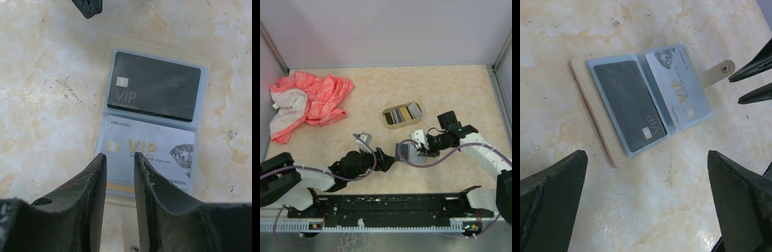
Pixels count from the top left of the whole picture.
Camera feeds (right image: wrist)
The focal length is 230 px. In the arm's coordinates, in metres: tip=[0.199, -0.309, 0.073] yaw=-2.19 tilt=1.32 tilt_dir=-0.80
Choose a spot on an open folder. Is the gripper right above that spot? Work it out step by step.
Open folder: pixel (599, 112)
Going straight down, the gripper lands at: (606, 171)
Offset right in the image ≈ -0.013 m
Offset up in the image ≈ 0.048 m
Image right, in the arm's axes = (cos(yaw), sin(yaw)) = (cos(-2.19), sin(-2.19)) = (-0.580, -0.814)
Image up, in the arm's axes = (-sin(yaw), cos(yaw)) = (0.814, -0.580)
Move = offset right · image right + offset up · image up = -0.013 · (-0.580, -0.814) + 0.048 · (0.814, -0.580) = (0.047, -0.017) m
Target = tip + move = (0.199, -0.309) + (0.047, -0.017) = (0.246, -0.326) m
Distance to move = √(0.047² + (-0.017)²) = 0.050 m
Lined up (within 0.02 m)? 0.050 ≥ 0.02, so no
